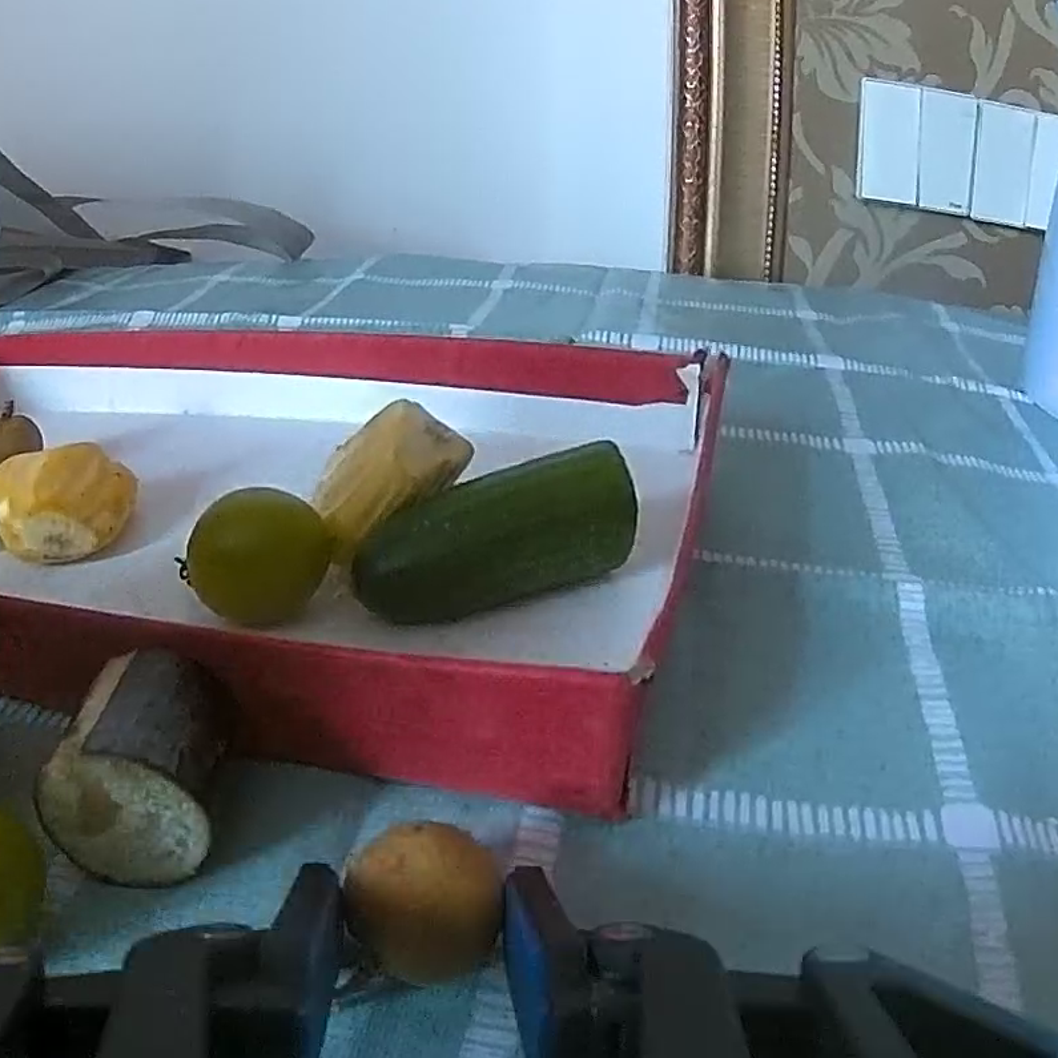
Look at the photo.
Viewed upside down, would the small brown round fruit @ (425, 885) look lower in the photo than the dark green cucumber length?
no
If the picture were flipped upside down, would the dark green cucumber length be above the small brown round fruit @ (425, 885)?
no
